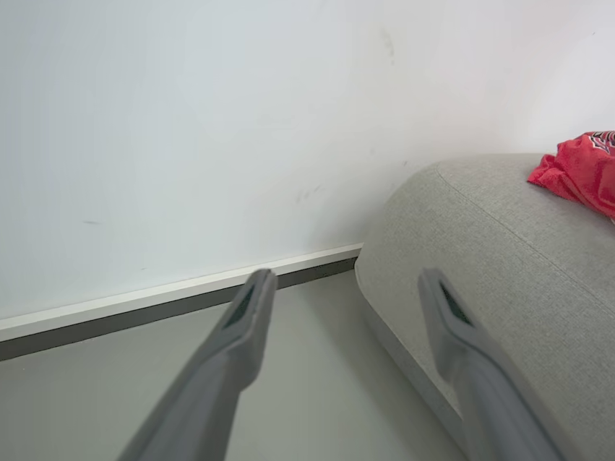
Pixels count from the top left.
In this picture, how far from the camera is pixel (75, 239)?
Options: 0.285 m | 0.904 m | 0.615 m | 0.419 m

0.419 m

Range to pixel (29, 12)?
Options: 0.287 m | 0.134 m

0.287 m

I want to know how far the large grey woven seat at (597, 323) is from the camera.
Options: 0.299 m | 0.625 m

0.299 m

Tell me how far into the scene pixel (178, 37) sits, measured from the camera.
Options: 0.109 m | 0.061 m | 0.347 m | 0.194 m

0.347 m

How far from the camera would you say pixel (489, 11) is?
Options: 0.767 m | 1.735 m | 0.510 m | 1.154 m

0.510 m

What's the z-distance of pixel (613, 63) from the camera?
Options: 1.096 m | 0.772 m

0.772 m

From the camera, how far is pixel (579, 170)?
Options: 0.259 m | 0.382 m | 0.175 m | 0.119 m

0.382 m

